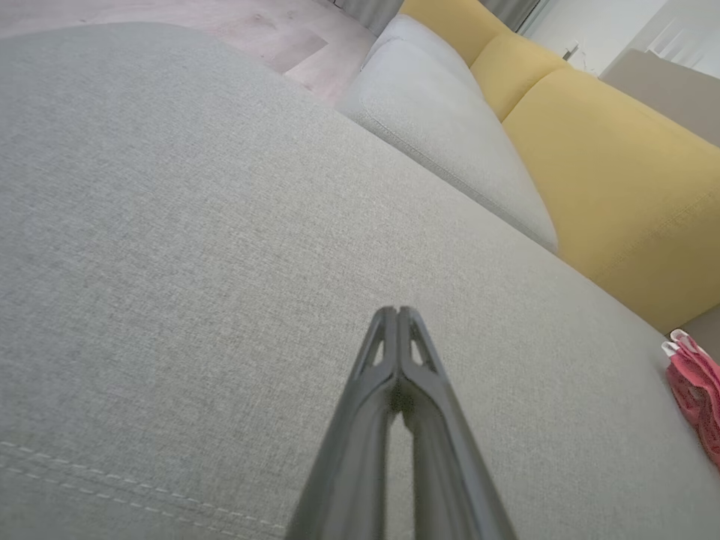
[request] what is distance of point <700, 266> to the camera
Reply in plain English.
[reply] The camera sees point <700, 266> at a depth of 672 mm.
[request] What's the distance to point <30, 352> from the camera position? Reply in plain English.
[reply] Point <30, 352> sits 156 mm from the camera.
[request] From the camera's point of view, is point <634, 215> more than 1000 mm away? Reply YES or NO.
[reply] NO
